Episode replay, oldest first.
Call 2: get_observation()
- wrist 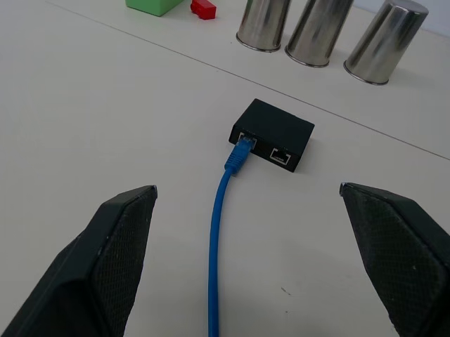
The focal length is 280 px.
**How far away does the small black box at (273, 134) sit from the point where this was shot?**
about 210 millimetres

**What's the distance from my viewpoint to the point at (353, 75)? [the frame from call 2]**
about 353 millimetres

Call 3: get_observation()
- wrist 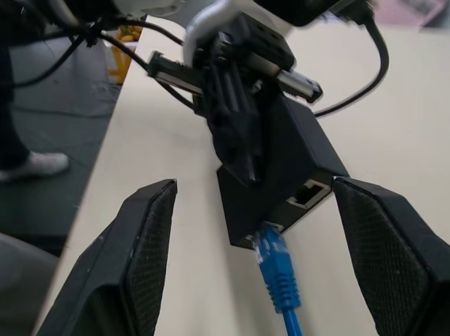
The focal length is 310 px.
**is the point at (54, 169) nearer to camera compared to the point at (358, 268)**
no

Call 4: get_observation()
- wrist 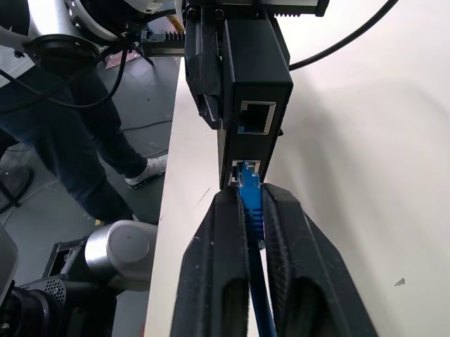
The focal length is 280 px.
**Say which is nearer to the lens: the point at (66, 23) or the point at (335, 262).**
the point at (335, 262)

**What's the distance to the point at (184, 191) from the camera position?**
about 267 millimetres

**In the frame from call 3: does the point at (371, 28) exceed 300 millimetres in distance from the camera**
no

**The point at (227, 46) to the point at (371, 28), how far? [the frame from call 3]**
about 92 millimetres

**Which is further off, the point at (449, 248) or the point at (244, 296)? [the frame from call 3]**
the point at (244, 296)

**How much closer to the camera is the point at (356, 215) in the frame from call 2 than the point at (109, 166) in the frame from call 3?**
198 millimetres

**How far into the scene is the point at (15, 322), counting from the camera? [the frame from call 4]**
about 246 millimetres

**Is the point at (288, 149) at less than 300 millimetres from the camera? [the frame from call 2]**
yes

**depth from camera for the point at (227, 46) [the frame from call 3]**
about 162 millimetres

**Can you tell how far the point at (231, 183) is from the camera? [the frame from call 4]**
about 117 millimetres

